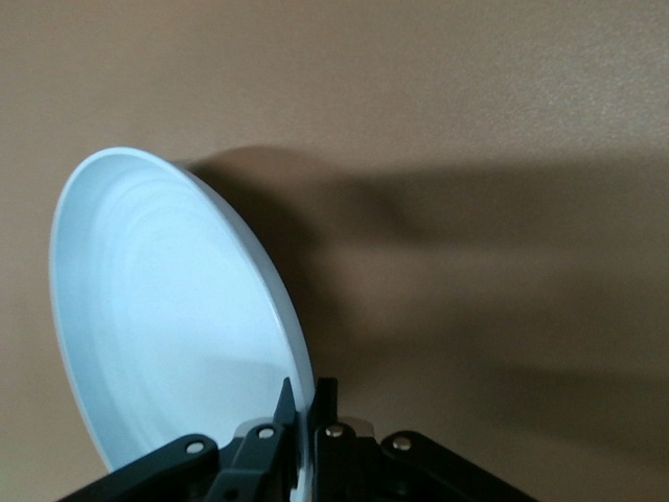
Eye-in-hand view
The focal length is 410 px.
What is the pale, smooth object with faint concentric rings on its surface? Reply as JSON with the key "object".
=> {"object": "plate"}
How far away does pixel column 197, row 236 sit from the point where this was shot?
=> 19.3 cm.
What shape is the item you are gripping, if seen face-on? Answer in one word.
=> Round
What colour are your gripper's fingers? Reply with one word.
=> Black
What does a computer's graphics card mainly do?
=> It processes and renders the images shown on the screen.
